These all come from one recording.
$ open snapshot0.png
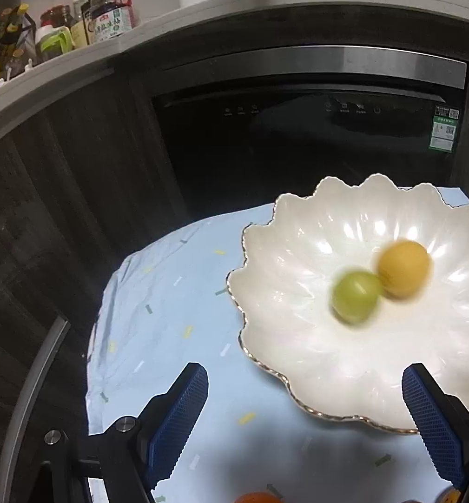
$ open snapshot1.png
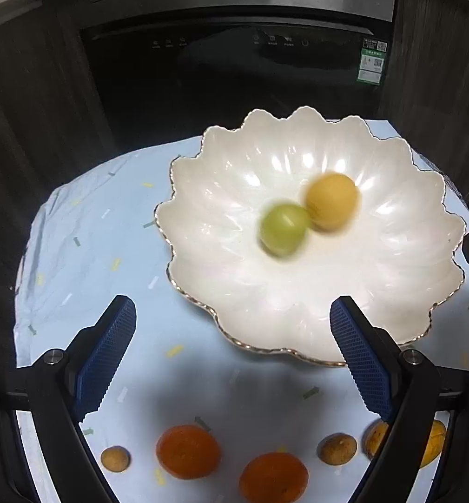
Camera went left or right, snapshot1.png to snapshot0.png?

Left.

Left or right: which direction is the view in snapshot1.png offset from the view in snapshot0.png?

Right.

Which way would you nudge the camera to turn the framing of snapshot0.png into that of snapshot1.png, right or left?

Right.

